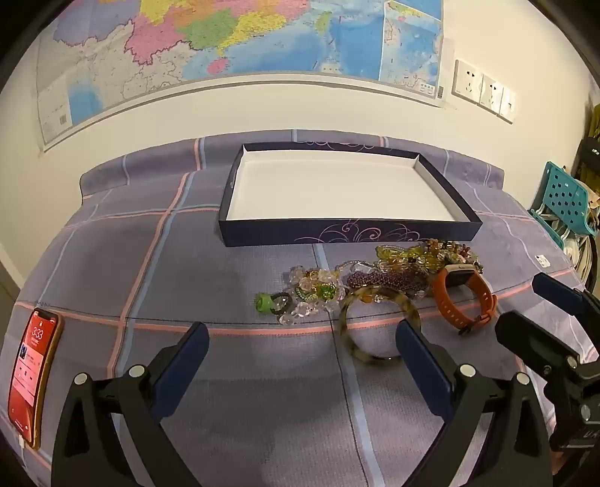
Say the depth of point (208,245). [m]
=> about 0.210 m
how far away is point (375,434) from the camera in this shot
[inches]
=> about 4.0 in
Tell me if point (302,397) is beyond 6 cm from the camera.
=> yes
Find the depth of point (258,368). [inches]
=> about 5.3 in
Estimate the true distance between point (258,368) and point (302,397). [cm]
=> about 3.3 cm
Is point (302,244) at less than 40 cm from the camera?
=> yes
